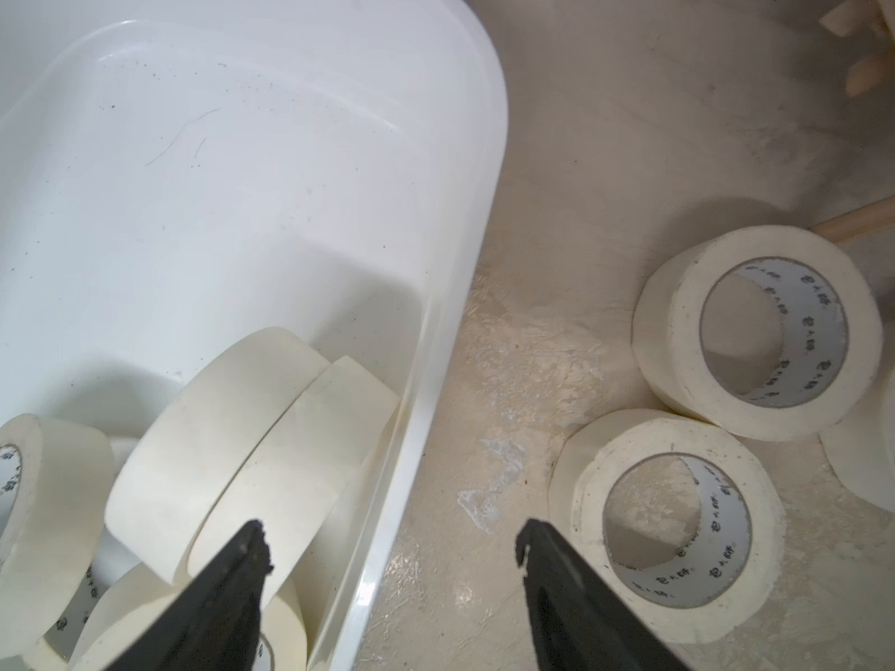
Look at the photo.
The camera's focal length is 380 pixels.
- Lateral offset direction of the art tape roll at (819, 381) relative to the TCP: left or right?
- right
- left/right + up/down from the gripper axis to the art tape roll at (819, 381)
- right by 24.1 centimetres / down by 3.2 centimetres
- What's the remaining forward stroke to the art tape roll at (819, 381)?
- approximately 12.1 centimetres
